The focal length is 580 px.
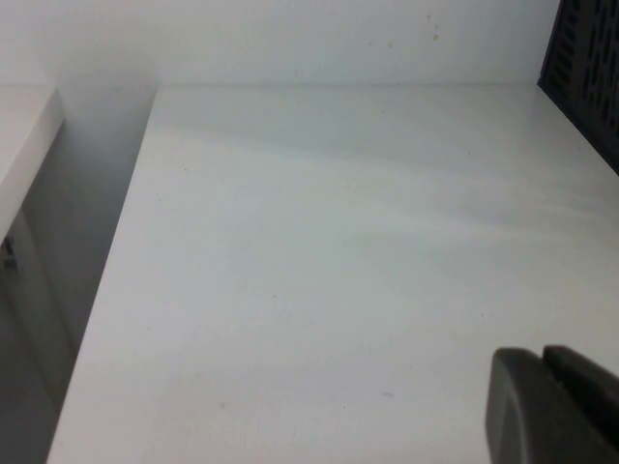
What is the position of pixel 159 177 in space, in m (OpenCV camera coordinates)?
(-0.111, -0.047, 0.442)

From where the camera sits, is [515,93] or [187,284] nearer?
[187,284]

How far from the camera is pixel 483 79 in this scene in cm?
60.0

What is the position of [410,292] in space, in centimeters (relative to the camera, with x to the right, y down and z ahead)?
(6.4, 3.2, 35.6)

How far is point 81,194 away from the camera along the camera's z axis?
2.020ft

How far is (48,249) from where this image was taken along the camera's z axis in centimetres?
65.3

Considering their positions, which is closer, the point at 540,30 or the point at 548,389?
the point at 548,389

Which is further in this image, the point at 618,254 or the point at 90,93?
the point at 90,93

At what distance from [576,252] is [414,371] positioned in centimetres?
16.2

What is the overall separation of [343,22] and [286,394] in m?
0.38

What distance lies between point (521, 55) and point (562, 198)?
0.699ft

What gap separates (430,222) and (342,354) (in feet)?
0.46

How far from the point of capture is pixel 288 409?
11.22 inches

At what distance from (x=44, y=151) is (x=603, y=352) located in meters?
0.45

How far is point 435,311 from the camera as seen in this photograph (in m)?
0.34

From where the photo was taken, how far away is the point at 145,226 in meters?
0.39

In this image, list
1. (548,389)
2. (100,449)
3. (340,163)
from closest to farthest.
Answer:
(548,389), (100,449), (340,163)

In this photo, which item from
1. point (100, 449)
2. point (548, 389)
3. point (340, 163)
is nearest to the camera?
point (548, 389)

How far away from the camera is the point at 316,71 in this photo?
569mm

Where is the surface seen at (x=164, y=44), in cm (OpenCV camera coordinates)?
(-12.8, -17.7, 53.3)

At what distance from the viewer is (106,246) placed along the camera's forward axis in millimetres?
661

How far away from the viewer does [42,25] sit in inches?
19.98

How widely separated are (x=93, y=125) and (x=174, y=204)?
0.21 meters
